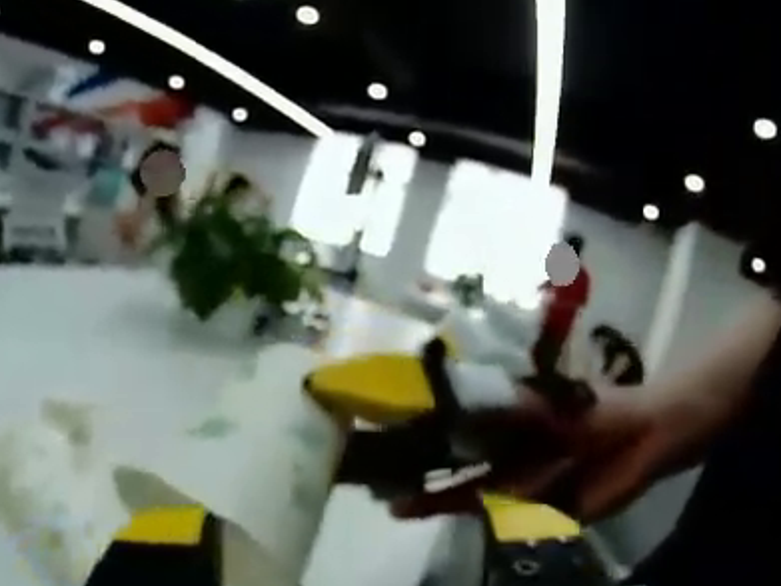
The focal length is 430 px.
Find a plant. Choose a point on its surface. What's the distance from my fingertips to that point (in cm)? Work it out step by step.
Where the fingertips would meet: at (325, 488), depth ≈ 12.4 cm
Plant: at (232, 253), depth ≈ 79.2 cm
Ahead = object depth - fingertip depth = 79.2 - 12.4 = 66.8 cm
Right of the fingertips ≈ -19.1 cm
Down from the fingertips ≈ -18.5 cm
Distance = √(ahead² + right² + down²) = √(66.8² + (-19.1)² + (-18.5)²) = 71.9 cm
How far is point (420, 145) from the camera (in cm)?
528.5
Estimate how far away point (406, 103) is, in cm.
454.6
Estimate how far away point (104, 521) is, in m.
0.27
